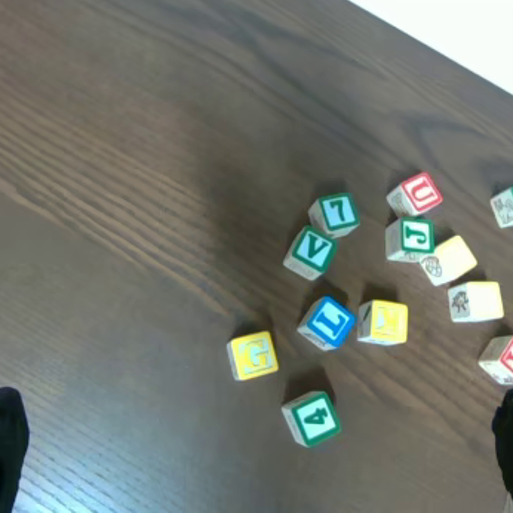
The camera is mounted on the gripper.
The separation between the fingertips and the yellow cube at (383, 328) measures 0.30 m.
